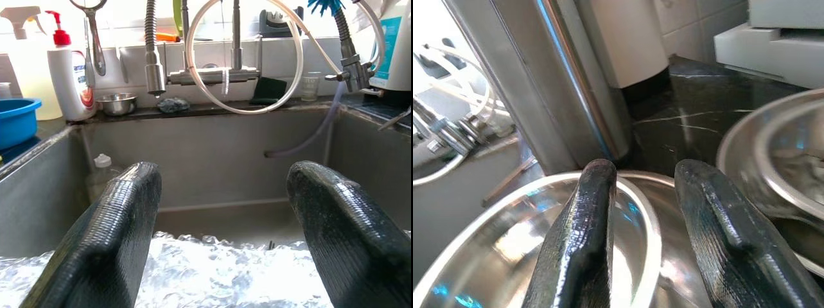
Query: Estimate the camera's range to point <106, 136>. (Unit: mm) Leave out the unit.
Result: 527
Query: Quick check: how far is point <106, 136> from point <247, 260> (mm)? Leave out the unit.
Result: 454
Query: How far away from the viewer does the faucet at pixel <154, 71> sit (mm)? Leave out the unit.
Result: 323
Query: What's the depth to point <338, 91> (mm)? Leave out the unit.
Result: 523
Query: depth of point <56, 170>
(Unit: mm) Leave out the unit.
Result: 413
